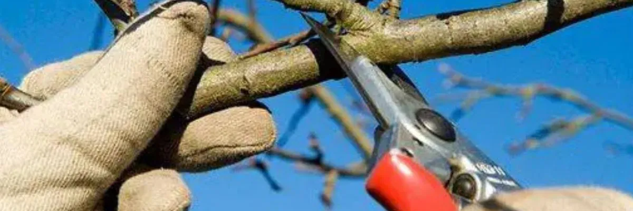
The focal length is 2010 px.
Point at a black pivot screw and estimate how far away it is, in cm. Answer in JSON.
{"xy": [436, 124], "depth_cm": 75.8}
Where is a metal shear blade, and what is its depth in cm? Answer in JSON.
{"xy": [370, 78], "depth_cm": 76.4}
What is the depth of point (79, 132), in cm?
76.3
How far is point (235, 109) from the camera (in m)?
0.801
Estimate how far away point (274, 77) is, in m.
0.792
